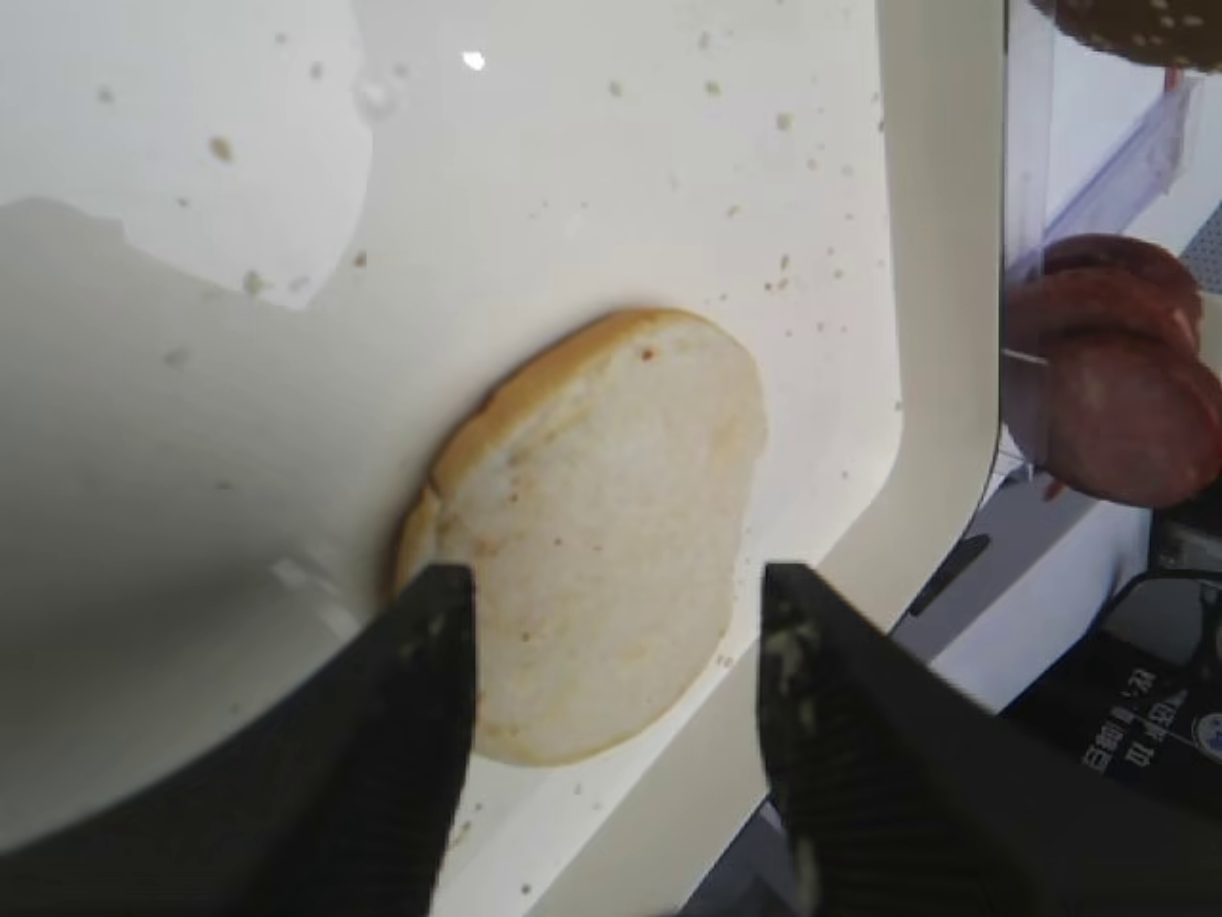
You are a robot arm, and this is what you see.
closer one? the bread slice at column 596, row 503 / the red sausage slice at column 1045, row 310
bread slice
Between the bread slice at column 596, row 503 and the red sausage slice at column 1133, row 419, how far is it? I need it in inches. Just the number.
6.3
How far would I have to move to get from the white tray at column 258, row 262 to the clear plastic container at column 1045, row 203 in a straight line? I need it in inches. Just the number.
7.2
